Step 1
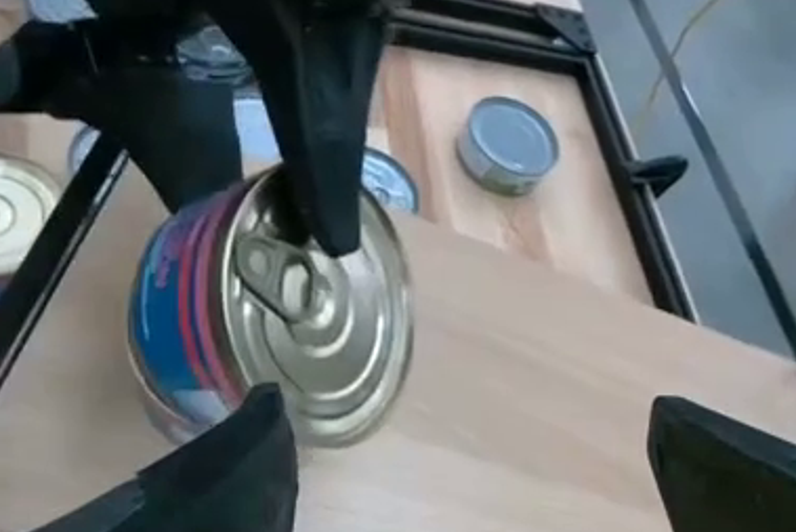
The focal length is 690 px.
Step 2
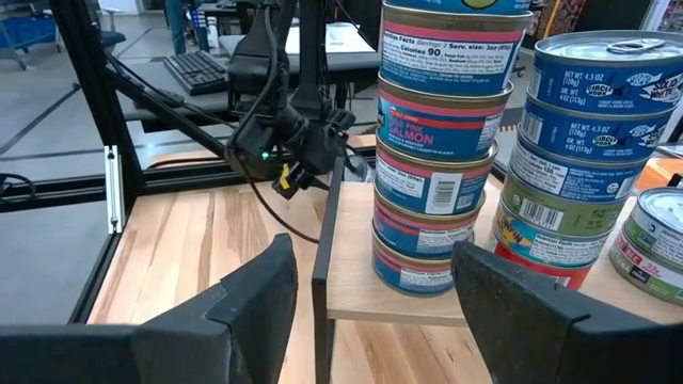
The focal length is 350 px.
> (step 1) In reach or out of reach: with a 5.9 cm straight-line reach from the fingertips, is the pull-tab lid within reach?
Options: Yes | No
No
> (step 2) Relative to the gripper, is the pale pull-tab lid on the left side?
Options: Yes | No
No
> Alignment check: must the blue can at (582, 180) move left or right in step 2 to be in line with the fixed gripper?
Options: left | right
left
